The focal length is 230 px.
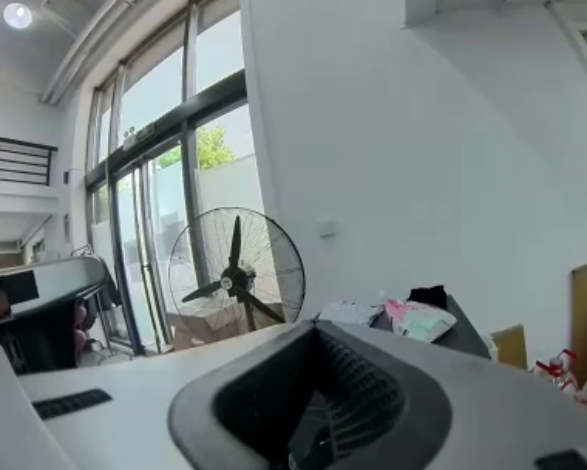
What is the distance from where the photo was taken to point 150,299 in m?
2.808

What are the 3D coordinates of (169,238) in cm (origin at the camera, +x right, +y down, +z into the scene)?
(-147.0, 6.3, 262.7)

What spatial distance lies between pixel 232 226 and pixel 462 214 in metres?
1.348

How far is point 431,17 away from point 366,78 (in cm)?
65.9

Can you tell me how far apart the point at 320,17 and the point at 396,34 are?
0.611 meters

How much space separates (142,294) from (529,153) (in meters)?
4.231

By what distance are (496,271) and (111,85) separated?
19.890 feet

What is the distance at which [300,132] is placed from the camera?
1.476m

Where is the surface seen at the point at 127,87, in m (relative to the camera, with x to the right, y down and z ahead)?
(-2.950, -2.464, 3.162)

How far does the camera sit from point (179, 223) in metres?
2.525

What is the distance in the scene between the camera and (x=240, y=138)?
2.161 meters

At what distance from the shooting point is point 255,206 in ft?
6.924

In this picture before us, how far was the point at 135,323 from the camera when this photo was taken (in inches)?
124.36

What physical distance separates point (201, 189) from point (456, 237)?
92.06 inches

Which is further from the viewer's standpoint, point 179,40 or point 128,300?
point 128,300

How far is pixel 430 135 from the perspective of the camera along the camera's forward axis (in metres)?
1.151

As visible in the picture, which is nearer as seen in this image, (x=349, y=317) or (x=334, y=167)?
(x=349, y=317)

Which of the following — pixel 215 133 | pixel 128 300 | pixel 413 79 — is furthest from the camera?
pixel 128 300

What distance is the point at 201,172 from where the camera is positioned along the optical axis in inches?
93.92

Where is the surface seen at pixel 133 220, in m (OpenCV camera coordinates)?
(-2.227, -0.167, 2.948)

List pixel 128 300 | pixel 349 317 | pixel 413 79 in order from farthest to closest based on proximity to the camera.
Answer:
1. pixel 128 300
2. pixel 413 79
3. pixel 349 317

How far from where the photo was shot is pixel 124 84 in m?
3.219

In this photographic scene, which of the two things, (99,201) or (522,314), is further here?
(99,201)
